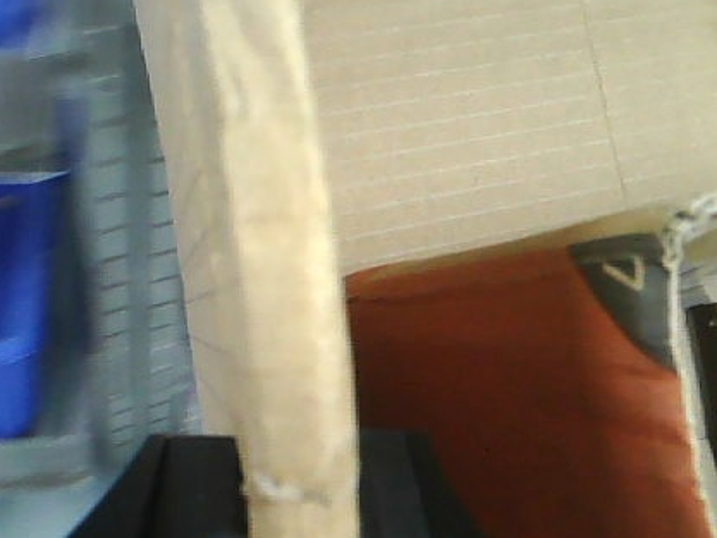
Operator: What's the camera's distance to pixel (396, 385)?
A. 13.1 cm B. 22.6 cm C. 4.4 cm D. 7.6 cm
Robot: B. 22.6 cm
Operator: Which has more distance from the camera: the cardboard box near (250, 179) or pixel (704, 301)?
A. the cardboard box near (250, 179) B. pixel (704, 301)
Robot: B. pixel (704, 301)
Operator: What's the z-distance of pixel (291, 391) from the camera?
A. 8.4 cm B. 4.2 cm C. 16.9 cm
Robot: A. 8.4 cm
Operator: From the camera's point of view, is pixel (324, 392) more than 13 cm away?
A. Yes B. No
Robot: B. No
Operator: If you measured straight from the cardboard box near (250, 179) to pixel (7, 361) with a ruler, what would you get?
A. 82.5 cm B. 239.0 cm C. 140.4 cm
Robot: A. 82.5 cm
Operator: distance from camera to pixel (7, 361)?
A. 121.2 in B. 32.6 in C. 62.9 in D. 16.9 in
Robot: B. 32.6 in
